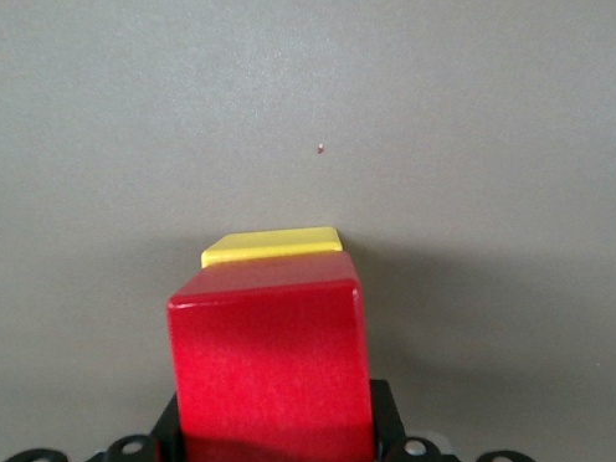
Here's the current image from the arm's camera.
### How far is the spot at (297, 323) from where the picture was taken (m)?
Approx. 0.119 metres.

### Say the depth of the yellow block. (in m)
Approx. 0.173 metres.

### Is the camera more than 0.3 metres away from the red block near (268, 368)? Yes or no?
No.

